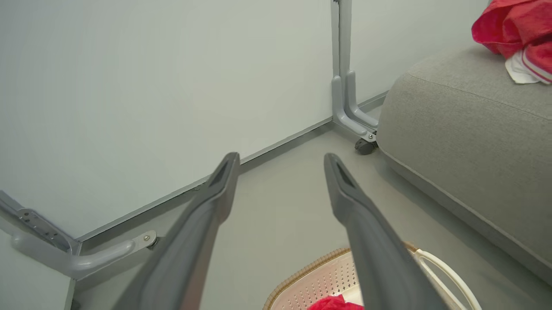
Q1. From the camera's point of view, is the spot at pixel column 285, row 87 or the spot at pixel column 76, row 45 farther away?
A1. the spot at pixel column 285, row 87

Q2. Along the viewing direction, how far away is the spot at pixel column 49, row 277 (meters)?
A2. 0.421 m

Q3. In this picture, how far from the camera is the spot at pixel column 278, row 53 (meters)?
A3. 0.603 m

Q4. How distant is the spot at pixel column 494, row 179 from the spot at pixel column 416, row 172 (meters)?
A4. 0.159 m

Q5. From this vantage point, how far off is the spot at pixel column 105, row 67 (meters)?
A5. 0.430 m

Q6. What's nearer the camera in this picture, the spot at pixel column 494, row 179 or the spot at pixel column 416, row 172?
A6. the spot at pixel column 494, row 179

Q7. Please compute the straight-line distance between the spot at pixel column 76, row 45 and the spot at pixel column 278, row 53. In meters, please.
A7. 0.457 m

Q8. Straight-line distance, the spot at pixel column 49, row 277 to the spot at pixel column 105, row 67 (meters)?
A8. 0.472 m

